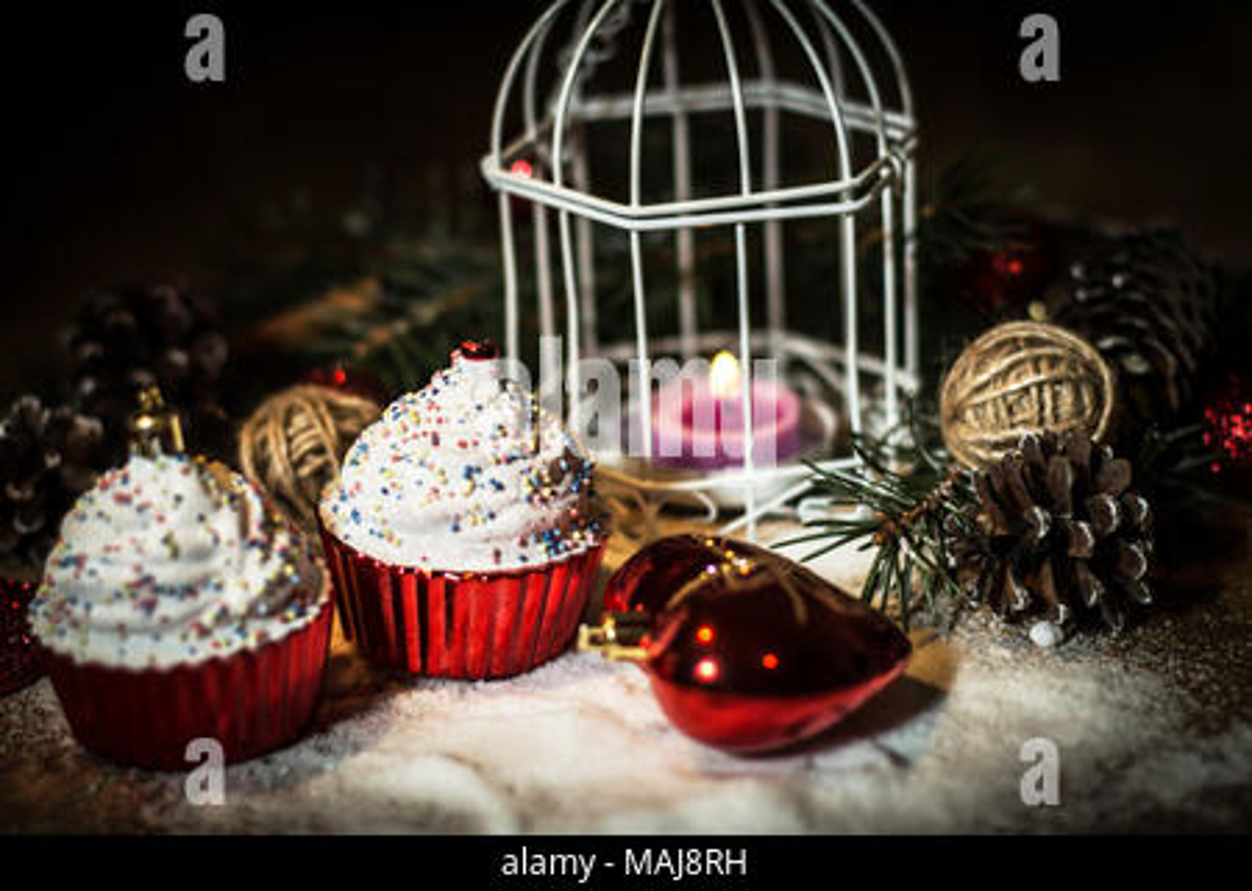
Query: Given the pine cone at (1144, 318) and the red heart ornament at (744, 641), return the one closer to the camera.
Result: The red heart ornament
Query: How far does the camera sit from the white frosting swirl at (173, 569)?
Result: About 42.7 centimetres
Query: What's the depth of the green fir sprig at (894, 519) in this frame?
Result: About 49.1 centimetres
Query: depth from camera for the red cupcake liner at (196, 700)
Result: About 43.2 centimetres
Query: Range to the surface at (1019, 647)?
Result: About 48.3 centimetres
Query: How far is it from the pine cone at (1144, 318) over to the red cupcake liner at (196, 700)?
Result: About 26.9 centimetres
